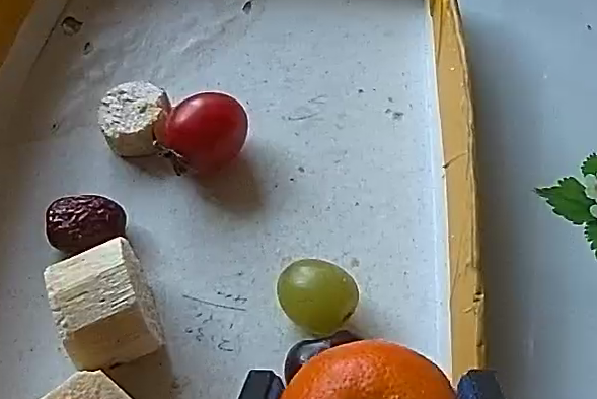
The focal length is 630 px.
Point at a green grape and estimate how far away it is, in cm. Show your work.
Pixel: (316, 294)
Edge pixels: (292, 262), (344, 327)
Size in the image = sqrt((344 - 292)**2 + (327 - 262)**2) = 83 px
True size ~ 2.7 cm
Distance = focal length * true size / size in the image = 630 * 2.7 / 83 = 20.5 cm
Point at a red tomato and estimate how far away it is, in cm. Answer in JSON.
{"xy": [205, 132], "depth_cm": 21.6}
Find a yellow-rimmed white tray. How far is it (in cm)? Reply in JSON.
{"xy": [458, 130], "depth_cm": 22.5}
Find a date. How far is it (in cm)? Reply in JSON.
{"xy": [83, 221], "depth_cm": 19.8}
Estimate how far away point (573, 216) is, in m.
0.257
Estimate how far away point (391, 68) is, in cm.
27.5
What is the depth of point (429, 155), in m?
0.254
